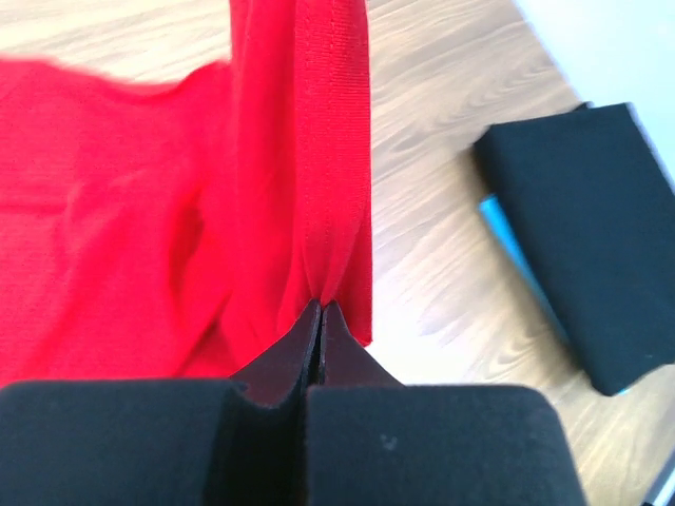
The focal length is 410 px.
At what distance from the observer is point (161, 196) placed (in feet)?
0.938

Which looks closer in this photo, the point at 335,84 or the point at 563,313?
the point at 335,84

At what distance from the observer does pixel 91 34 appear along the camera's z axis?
30.9 cm

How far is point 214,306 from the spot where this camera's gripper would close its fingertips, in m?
0.152

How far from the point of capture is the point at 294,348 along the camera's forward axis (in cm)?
9.8

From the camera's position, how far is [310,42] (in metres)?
0.127

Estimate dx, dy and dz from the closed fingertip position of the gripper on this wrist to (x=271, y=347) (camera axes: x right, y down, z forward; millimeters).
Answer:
(-10, 3, -50)

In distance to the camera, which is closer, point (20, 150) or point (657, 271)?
point (20, 150)

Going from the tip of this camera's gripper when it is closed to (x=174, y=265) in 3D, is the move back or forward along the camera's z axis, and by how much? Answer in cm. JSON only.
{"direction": "forward", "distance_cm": 13.0}

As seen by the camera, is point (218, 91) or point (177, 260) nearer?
point (177, 260)

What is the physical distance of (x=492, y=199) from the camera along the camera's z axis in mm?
385

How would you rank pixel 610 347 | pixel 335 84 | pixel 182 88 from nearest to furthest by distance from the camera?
pixel 335 84 < pixel 182 88 < pixel 610 347

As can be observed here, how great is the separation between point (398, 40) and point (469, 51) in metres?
0.090

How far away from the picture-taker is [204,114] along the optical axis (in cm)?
31.8

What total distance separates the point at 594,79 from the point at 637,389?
360 mm

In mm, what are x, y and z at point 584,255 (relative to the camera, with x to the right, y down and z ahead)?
(216, -2, 361)

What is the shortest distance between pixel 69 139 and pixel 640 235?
493 millimetres

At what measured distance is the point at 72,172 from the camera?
0.275m

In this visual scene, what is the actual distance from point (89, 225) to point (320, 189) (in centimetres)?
20.2

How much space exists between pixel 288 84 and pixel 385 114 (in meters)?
0.263

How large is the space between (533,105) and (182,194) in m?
0.391

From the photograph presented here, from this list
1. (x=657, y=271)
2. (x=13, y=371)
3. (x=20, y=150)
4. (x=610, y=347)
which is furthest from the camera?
(x=657, y=271)

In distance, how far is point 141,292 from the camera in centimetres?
26.7

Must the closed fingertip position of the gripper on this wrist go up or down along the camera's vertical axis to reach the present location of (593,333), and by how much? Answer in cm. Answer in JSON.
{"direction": "down", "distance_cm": 4.5}

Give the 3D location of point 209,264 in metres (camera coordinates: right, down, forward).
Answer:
(-0.091, 0.004, 0.288)

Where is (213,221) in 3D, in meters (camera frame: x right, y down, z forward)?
(-0.091, -0.026, 0.296)

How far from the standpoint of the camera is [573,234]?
1.192 ft
